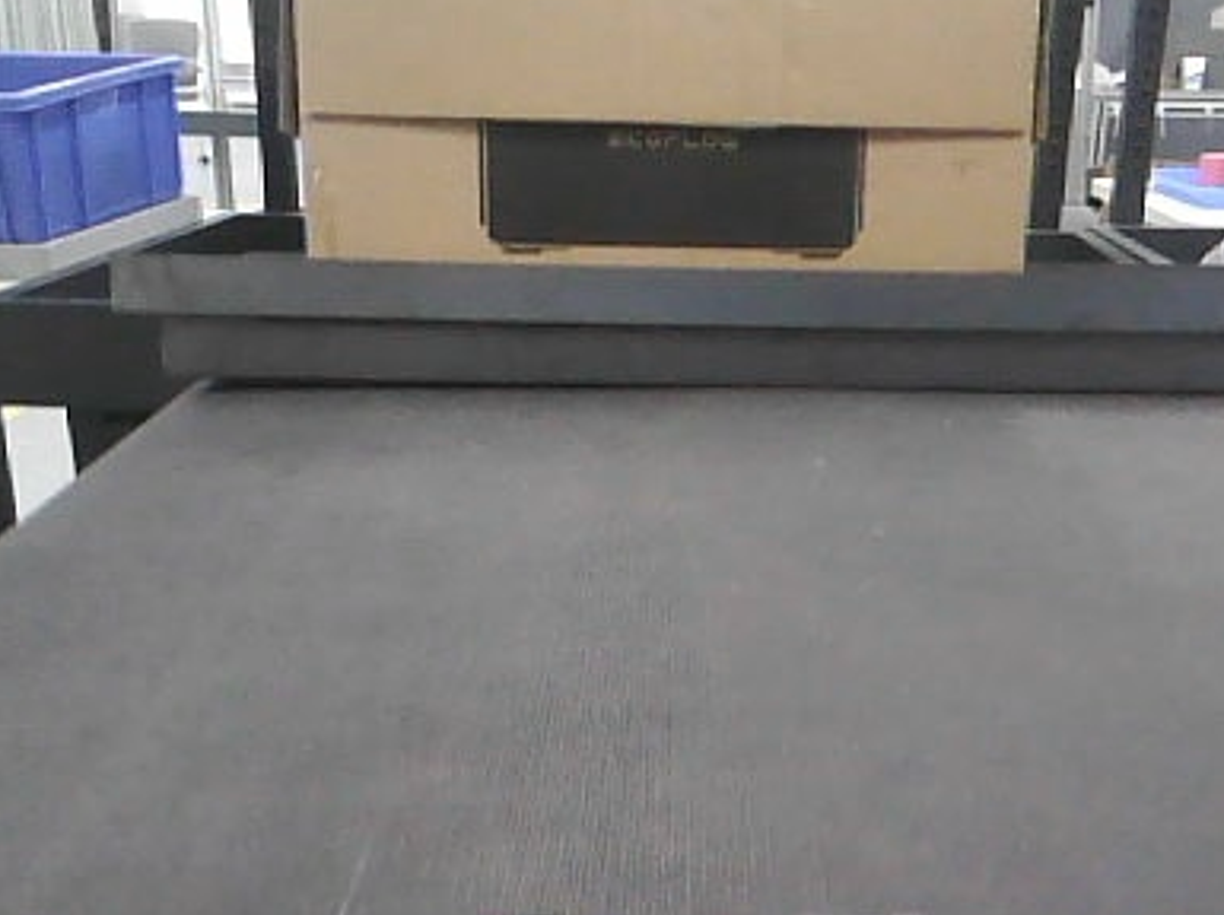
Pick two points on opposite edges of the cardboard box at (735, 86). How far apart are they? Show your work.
True size ≈ 44.8 cm
Edges: (296, 76), (1033, 94)
Size in pixels = sqrt((1033 - 296)^2 + (94 - 76)^2) = 737 px
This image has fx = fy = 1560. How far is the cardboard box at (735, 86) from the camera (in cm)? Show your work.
Distance from the camera = focal length * true size / size in pixels = 1560 * 44.8 / 737 = 94.8 cm
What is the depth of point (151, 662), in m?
0.590
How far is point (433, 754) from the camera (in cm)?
51.9
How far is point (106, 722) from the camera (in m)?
0.542
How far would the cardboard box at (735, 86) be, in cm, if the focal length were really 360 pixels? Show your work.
Distance from the camera = focal length * true size / size in pixels = 360 * 44.8 / 737 = 21.9 cm
